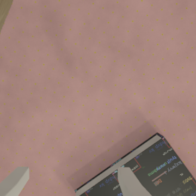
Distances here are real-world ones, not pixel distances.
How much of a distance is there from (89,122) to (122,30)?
0.119 meters

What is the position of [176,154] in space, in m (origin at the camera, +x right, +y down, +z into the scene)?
(0.087, 0.064, 0.178)

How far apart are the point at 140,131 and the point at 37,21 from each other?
18.4cm

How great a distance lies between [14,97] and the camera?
18.4 cm

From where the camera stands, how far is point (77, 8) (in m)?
0.183

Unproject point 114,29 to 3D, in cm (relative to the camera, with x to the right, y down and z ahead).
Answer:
(1.9, -8.3, 18.6)

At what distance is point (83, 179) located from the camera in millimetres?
193

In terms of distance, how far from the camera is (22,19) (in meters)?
0.181

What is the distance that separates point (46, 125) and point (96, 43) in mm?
119

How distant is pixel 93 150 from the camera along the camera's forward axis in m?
0.192

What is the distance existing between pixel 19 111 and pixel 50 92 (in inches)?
1.83

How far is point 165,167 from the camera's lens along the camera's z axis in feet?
0.583

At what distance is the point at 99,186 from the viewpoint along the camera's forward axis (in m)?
0.175

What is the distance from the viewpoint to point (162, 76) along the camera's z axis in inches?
7.54

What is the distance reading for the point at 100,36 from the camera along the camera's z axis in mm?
186

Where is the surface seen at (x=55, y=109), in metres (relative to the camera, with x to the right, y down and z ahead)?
(-0.053, 0.014, 0.188)
